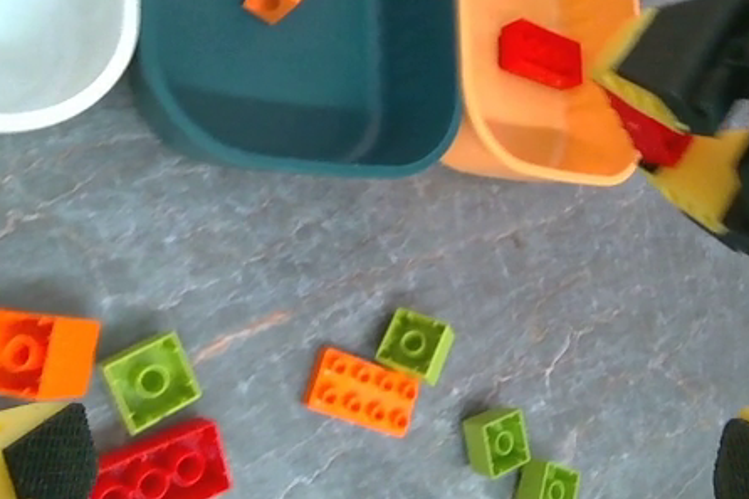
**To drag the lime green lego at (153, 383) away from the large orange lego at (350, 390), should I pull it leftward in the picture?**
yes

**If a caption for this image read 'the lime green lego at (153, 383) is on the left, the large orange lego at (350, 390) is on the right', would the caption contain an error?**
no

